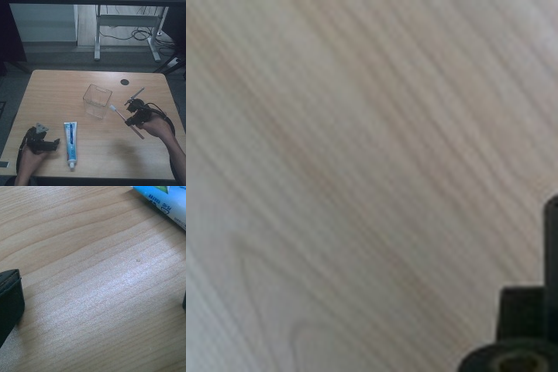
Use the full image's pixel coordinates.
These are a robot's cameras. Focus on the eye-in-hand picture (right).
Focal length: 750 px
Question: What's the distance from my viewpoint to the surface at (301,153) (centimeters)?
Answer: I'd say 23.2 cm.

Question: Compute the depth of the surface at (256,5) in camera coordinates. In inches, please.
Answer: It's 9.4 in away.

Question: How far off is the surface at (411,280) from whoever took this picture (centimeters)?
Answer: The depth is 21.8 cm.

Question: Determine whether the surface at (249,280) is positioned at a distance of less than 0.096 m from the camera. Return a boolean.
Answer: false

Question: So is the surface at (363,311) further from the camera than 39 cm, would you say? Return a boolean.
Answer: false

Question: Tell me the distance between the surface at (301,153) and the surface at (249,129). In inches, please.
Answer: 0.7 in

